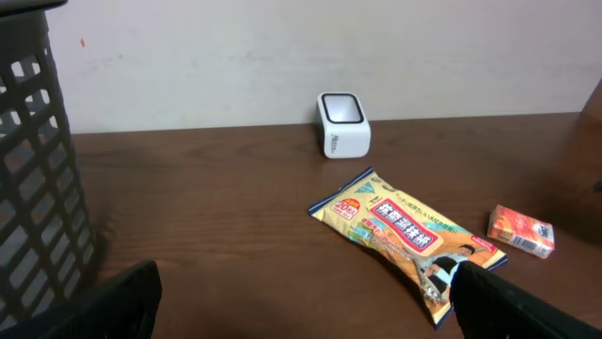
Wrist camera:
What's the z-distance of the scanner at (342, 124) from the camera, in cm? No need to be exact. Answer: In this image, the depth of the scanner at (342, 124) is roughly 54 cm.
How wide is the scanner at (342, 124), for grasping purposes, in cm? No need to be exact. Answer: The width across the scanner at (342, 124) works out to 9 cm.
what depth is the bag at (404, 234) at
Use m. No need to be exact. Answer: The bag at (404, 234) lies at roughly 0.38 m from the camera.
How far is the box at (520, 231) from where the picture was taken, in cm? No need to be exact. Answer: The box at (520, 231) appears at a camera distance of 41 cm.
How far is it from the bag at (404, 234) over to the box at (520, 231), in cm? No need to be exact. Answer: The direct distance between the bag at (404, 234) and the box at (520, 231) works out to 17 cm.
